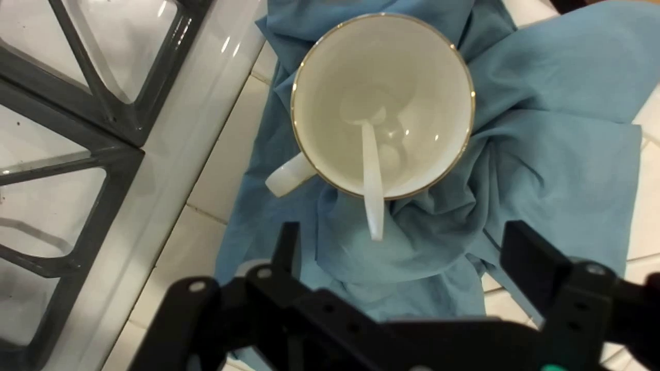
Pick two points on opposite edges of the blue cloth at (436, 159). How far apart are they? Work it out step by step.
Physical size ~ 28.5 cm
Edge pixels: (251, 157), (638, 162)
Apparent size = sqrt((638 - 251)**2 + (162 - 157)**2) = 387 px
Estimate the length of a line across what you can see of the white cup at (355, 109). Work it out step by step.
Physical size ~ 9.2 cm
Edge pixels: (292, 92), (467, 141)
Apparent size = sqrt((467 - 292)**2 + (141 - 92)**2) = 182 px
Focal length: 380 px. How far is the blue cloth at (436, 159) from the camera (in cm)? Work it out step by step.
Distance = focal length * physical size / apparent size = 380 * 28.5 / 387 = 28.0 cm
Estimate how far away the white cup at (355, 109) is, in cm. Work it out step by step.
Distance = focal length * physical size / apparent size = 380 * 9.2 / 182 = 19.2 cm
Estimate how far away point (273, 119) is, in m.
0.286
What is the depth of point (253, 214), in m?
0.284
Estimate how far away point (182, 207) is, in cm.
30.3
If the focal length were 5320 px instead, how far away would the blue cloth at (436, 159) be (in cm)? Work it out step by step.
Distance = focal length * physical size / apparent size = 5320 * 28.5 / 387 = 391.8 cm
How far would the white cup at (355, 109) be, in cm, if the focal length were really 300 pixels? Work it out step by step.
Distance = focal length * physical size / apparent size = 300 * 9.2 / 182 = 15.2 cm
